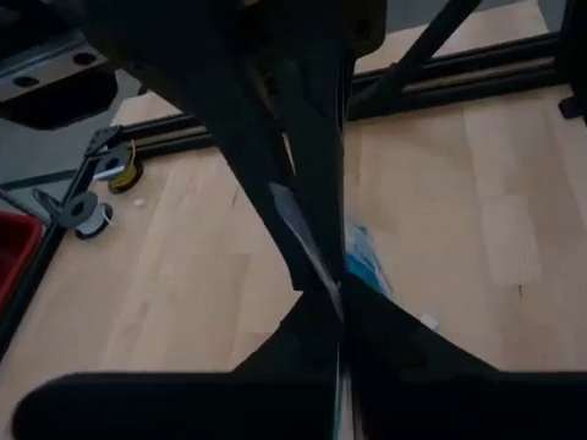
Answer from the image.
* **the spot at pixel 44,241 observed depth:** 615 mm.
* **range to the spot at pixel 313,76:** 90 mm.
* **the spot at pixel 564,135 depth from viewpoint:** 419 mm.
* **the spot at pixel 257,378 distance to camera:** 35 mm.
